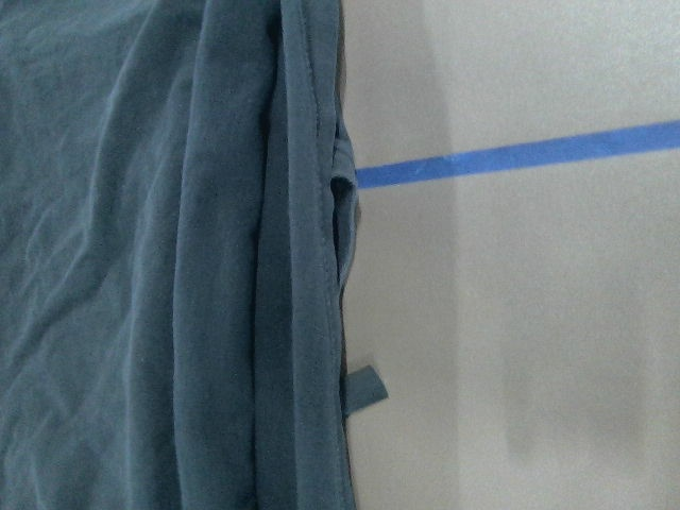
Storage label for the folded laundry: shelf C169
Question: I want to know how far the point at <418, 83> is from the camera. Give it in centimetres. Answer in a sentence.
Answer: Relative to the camera, the point at <418, 83> sits at a depth of 22.2cm.

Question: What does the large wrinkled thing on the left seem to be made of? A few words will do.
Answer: Soft woven or knit fabric

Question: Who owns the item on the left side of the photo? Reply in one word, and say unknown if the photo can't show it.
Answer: Unknown

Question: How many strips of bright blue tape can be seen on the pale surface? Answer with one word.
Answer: One

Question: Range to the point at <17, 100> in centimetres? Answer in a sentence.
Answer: Looking through the camera, the point at <17, 100> is about 35.4cm away.

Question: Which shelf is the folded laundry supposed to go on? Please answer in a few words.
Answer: Shelf C169

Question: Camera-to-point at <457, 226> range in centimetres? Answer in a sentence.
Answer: The z-distance from the camera to the point at <457, 226> is 20.8cm.

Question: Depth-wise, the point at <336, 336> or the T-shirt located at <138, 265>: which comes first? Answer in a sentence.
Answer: Out of the point at <336, 336> and the T-shirt located at <138, 265>, closest to the camera is the point at <336, 336>.

